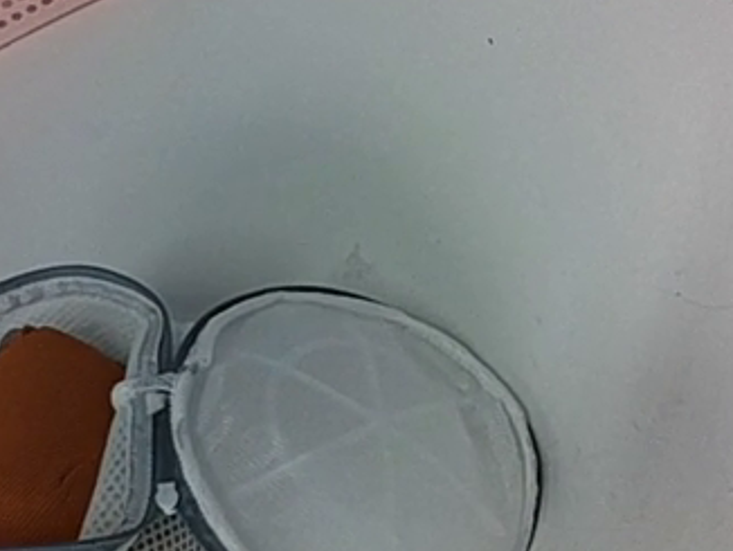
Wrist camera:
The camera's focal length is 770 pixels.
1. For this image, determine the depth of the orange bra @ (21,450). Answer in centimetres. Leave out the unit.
26.3
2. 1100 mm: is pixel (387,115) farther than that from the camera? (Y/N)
N.
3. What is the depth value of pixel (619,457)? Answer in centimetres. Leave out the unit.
32.3
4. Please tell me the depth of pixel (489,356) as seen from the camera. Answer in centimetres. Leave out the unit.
36.2
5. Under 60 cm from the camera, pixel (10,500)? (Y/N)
Y.
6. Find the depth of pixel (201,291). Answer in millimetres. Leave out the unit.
419
